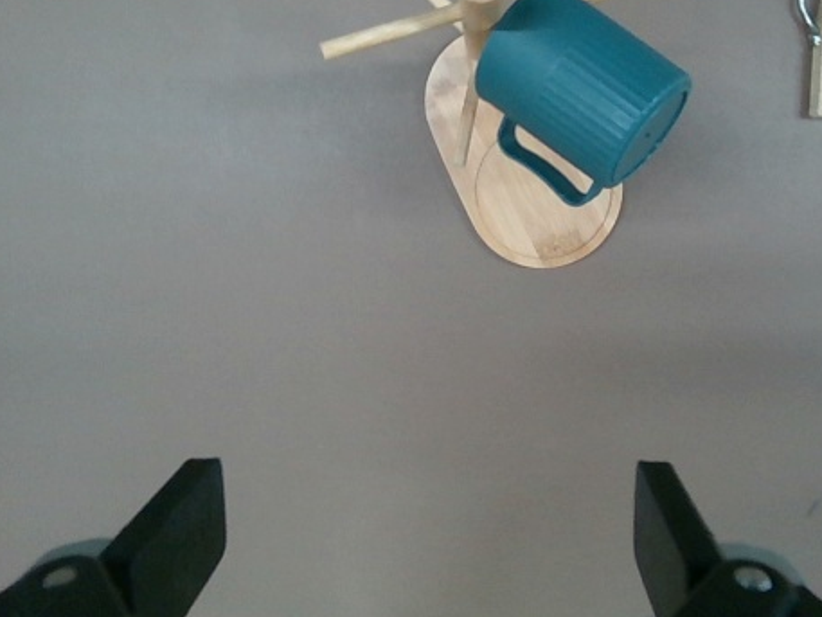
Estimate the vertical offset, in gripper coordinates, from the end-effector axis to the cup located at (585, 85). up by 4.9 in
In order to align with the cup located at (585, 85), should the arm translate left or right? right
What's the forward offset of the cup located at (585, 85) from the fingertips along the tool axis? 8.2 in
